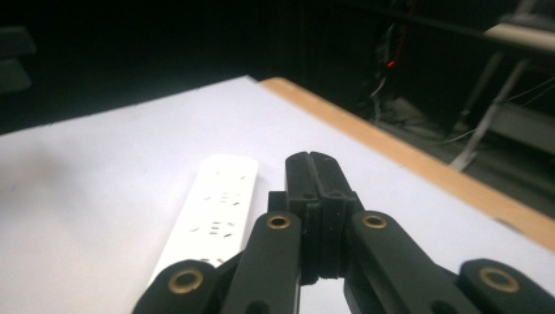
Tell me the distance from the viewpoint to the surface at 126,242. Give it in mm.
=> 294 millimetres
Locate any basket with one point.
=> This photo doesn't show any basket.
Point to any strip.
=> 216,207
